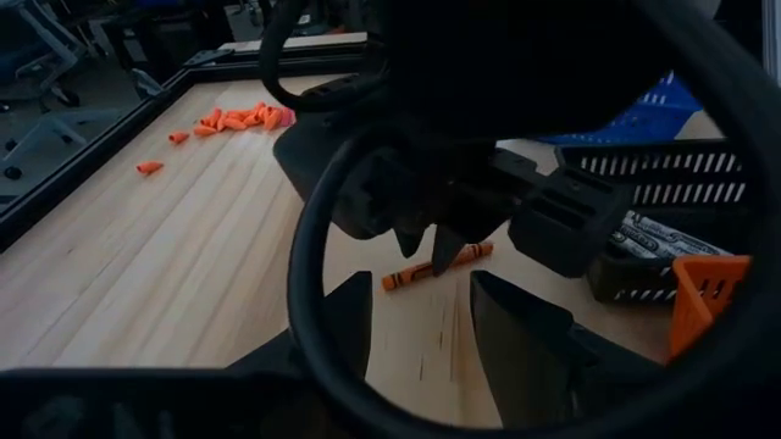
The gripper's remaining advance to be level with the crayon seen at (408,278) is 14.4 centimetres.
